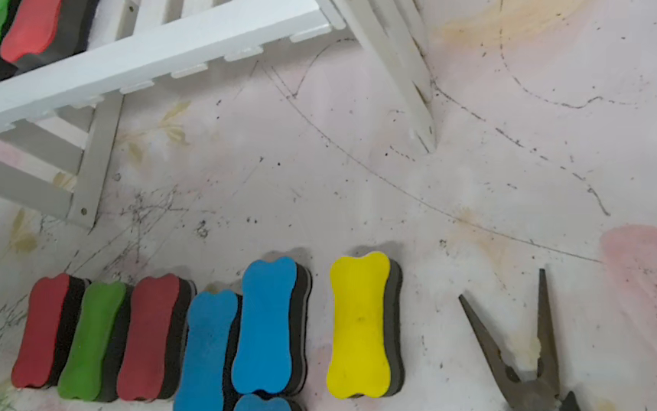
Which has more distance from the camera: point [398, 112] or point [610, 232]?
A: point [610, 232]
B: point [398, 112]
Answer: B
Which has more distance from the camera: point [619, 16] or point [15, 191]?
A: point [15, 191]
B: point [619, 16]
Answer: A
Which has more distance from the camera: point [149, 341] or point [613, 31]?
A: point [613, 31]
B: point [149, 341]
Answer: B
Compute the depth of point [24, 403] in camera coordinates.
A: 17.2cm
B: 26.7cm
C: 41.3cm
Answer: C
